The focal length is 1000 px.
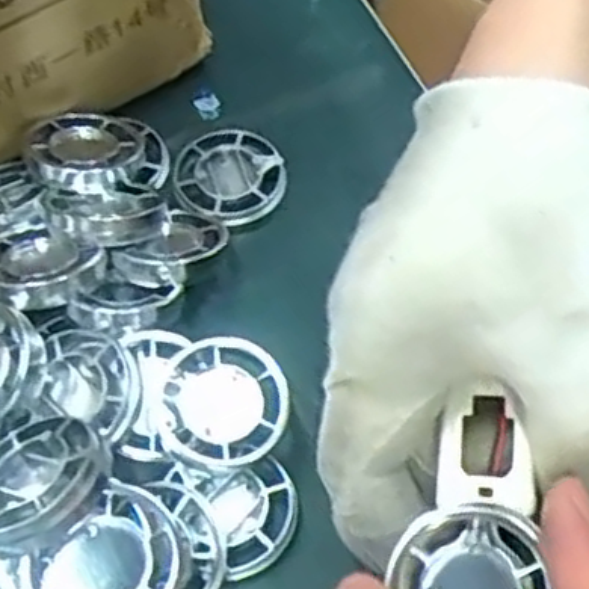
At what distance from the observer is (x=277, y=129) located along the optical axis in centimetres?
36.7

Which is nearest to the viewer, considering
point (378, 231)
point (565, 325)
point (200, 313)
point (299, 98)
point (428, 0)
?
point (565, 325)

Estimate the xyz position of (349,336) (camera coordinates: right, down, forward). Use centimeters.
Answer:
(1.3, 1.0, 24.0)

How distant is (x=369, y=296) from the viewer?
0.24 m

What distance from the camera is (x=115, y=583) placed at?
0.26 meters

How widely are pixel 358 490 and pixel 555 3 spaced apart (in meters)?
0.14

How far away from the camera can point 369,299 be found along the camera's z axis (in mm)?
238

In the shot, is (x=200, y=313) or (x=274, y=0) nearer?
(x=200, y=313)

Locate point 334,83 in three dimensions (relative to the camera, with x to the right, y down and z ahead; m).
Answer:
(0.016, -0.082, 0.386)

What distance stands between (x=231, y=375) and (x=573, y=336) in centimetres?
10.9

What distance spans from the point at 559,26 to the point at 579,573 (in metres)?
0.14

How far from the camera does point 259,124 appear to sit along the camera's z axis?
14.44 inches

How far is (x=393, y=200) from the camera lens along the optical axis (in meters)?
0.26

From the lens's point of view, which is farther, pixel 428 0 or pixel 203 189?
pixel 428 0

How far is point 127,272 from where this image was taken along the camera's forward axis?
0.32 meters

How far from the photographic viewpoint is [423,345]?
233 mm

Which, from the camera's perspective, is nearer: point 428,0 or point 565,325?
point 565,325

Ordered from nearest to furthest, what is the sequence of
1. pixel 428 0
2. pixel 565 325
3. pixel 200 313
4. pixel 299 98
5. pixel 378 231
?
1. pixel 565 325
2. pixel 378 231
3. pixel 200 313
4. pixel 299 98
5. pixel 428 0

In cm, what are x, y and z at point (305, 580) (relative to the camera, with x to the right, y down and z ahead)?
(0.3, 8.0, 28.5)

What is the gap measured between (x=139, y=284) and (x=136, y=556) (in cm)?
9.1

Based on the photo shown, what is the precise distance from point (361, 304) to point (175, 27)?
0.17 metres

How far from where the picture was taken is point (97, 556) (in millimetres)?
258

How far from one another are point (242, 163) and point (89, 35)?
6.7 centimetres
